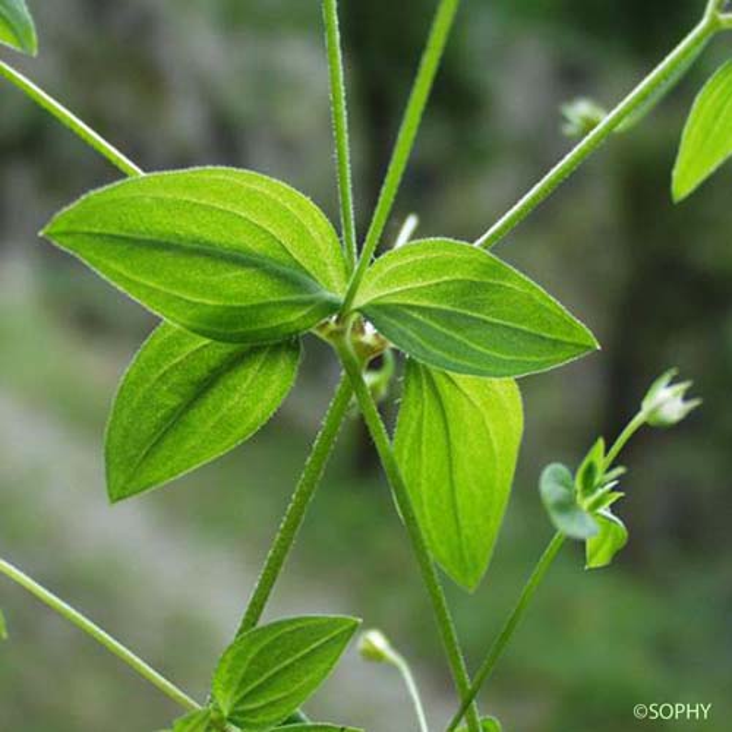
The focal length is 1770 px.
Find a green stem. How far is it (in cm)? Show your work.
Position in the image: (299, 505)
Edges: (240, 634), (349, 382)
Span in pixels = √((349 − 240)² + (634 − 382)²) = 275 px
Physical span ≈ 2.0 cm
Distance = focal length × physical span ÷ span in pixels = 1770 × 2.0 ÷ 275 = 12.9 cm
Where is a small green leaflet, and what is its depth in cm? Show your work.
Position in the image: (211, 251)
Edges: (59, 215), (343, 283)
Span in pixels = √((343 − 59)² + (283 − 215)²) = 292 px
Physical span ≈ 2.0 cm
Distance = focal length × physical span ÷ span in pixels = 1770 × 2.0 ÷ 292 = 12.1 cm
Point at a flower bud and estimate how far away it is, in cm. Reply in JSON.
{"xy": [668, 401], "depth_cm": 14.3}
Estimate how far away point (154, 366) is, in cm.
12.9
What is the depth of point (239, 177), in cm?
12.1
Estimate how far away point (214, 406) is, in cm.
13.1
